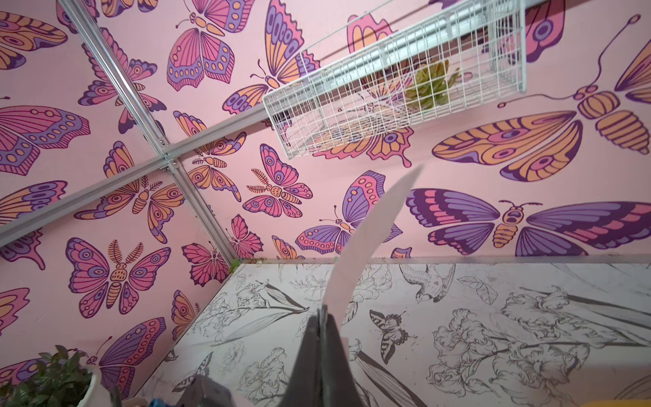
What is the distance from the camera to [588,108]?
32.3 cm

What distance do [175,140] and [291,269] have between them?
19.22 inches

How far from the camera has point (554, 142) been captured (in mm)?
354

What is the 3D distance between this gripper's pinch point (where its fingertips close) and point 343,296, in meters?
0.018

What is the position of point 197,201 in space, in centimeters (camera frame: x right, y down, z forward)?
(-40.0, 0.6, 75.1)

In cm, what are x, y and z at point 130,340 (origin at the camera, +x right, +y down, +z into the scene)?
(-47.6, 33.0, 57.4)

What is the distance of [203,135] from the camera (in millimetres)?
575

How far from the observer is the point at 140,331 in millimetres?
593

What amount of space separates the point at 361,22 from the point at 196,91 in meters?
0.417

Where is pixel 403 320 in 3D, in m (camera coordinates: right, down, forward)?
(0.153, 0.206, 0.416)

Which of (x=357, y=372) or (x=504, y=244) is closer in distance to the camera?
(x=357, y=372)

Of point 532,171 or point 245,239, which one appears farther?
point 245,239

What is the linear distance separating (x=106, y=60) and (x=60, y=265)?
1.561ft

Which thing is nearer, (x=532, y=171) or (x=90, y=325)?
(x=532, y=171)

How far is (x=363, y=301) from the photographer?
48.2cm

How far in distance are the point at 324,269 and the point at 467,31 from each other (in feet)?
1.710

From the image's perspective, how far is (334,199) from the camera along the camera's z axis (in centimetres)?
56.3

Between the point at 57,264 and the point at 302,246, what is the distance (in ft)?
1.788

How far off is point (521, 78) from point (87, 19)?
0.884 metres

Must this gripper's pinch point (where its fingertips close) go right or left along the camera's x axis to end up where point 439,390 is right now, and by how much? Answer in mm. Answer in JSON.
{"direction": "right", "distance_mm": 167}

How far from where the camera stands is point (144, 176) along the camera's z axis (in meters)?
0.647

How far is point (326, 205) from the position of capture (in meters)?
0.583

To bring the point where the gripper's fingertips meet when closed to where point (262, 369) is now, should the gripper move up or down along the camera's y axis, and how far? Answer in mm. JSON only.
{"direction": "down", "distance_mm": 254}

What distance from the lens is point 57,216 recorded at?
1.563ft

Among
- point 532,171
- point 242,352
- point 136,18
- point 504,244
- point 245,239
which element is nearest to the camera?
point 532,171

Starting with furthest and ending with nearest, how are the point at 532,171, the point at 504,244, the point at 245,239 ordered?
the point at 245,239, the point at 504,244, the point at 532,171

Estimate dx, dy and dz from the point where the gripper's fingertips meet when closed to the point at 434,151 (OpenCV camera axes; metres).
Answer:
(0.214, -0.135, 0.330)
